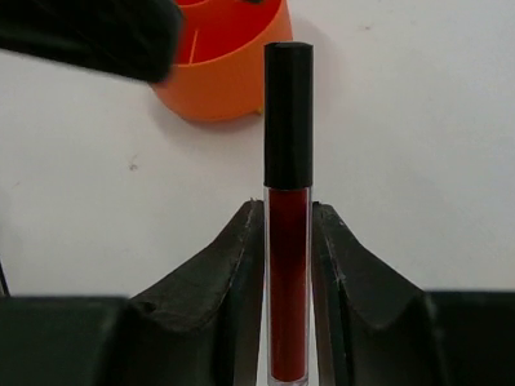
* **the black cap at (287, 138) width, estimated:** 1.2 cm.
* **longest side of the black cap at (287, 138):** 3.8 cm.
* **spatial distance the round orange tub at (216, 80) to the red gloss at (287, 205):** 29.7 cm.
